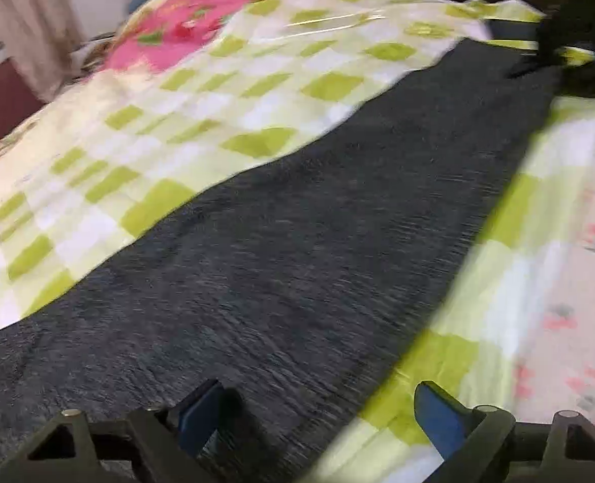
Q: Locate the green-and-white checked sheet and estimate the distance from the camera (mm).
A: (x=264, y=98), 403 mm
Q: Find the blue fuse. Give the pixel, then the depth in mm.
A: I can't answer that: there isn't a blue fuse in the photo.
Q: How far into the scene is pixel (x=245, y=149), counting from the camera? In mm, please.
A: 313 mm.
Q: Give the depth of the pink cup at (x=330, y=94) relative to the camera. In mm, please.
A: There isn't a pink cup in this view.
